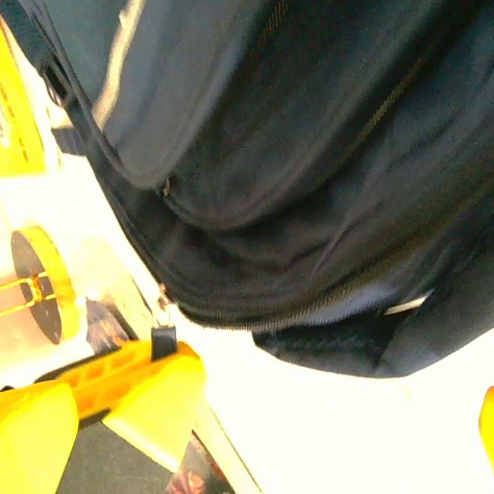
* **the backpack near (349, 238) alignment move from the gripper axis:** 20 mm to the right, then 24 mm up
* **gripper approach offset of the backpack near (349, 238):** 41 mm
